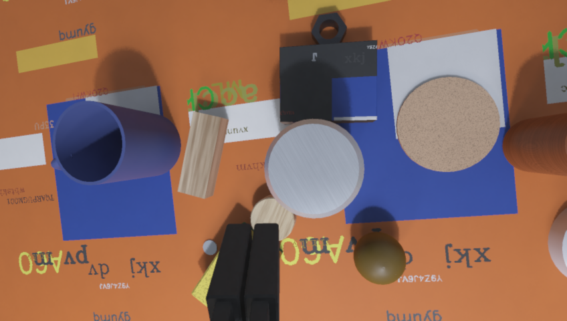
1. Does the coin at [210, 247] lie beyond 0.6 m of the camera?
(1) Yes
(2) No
(2)
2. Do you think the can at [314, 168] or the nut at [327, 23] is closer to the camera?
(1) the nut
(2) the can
(2)
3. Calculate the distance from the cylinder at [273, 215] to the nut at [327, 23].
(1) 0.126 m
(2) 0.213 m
(2)
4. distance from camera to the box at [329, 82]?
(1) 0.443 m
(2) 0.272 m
(2)
